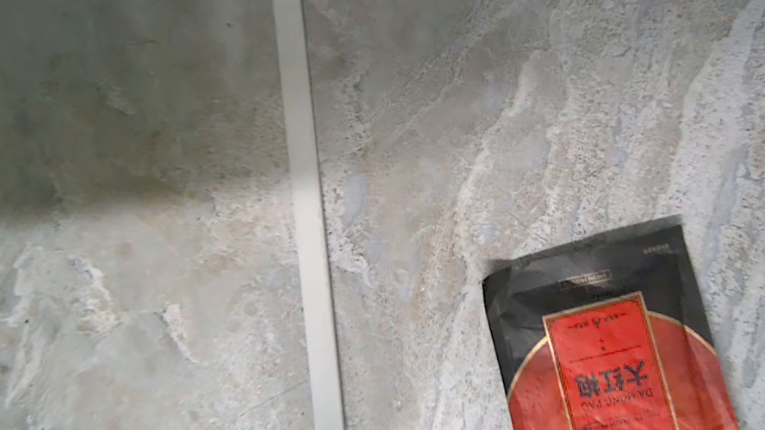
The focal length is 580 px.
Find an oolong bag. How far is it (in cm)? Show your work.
Location: (605, 348)
Opposite edges: (508, 398), (715, 350)
Apparent span = √((715 − 508)² + (398 − 350)²) = 212 px
True span ≈ 7.8 cm
Depth = focal length × true span ÷ apparent span = 580 × 7.8 ÷ 212 = 21.3 cm
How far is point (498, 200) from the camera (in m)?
0.227
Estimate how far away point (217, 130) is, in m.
0.240
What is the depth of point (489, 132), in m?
0.229
